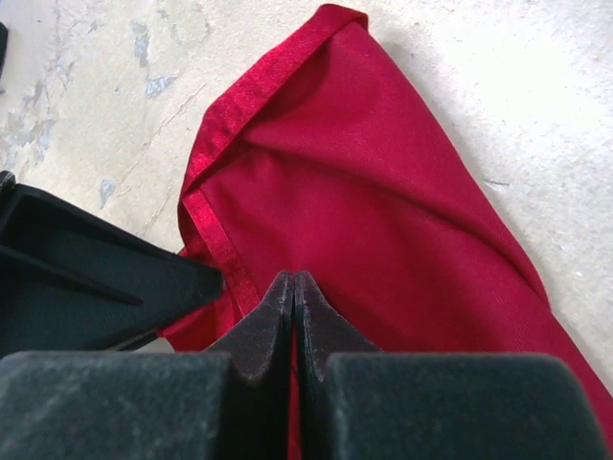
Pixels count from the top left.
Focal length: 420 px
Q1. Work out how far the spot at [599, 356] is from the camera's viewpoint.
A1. 4.1 in.

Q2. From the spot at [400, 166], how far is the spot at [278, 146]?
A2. 1.9 in.

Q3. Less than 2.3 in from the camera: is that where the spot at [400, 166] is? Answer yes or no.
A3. No.

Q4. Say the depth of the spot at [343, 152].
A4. 5.6 in.

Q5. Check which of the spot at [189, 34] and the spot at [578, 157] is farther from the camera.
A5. The spot at [189, 34].

